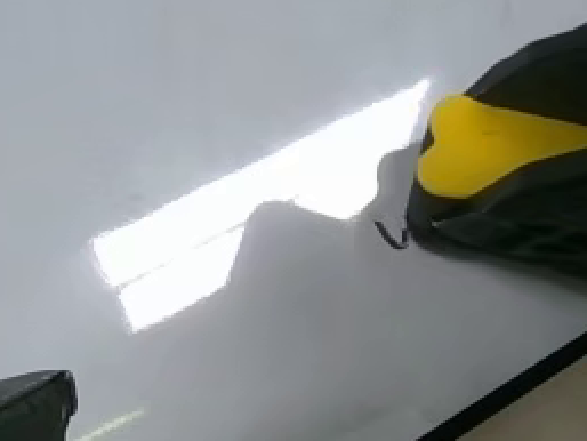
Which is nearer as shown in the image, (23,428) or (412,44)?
(23,428)

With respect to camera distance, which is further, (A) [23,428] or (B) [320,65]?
(B) [320,65]

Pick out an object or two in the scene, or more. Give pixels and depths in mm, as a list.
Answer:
- drawings (391, 236): 168 mm
- yellow eraser (487, 147): 174 mm

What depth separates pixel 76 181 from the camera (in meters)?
0.152

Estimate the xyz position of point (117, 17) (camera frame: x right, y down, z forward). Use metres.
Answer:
(-0.031, -0.036, 0.165)

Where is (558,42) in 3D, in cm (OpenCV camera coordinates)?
(5.2, -3.5, 18.3)

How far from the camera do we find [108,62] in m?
0.161

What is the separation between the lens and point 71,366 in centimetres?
14.2

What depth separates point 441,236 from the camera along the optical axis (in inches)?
6.69

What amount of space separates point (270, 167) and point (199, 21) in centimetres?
3.0

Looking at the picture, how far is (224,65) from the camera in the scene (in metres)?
0.168

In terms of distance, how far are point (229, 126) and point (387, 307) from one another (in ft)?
0.142

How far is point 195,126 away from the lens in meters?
0.163

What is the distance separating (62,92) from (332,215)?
5.2 centimetres

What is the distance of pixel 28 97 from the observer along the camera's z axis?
0.154m

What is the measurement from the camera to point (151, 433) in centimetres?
14.3
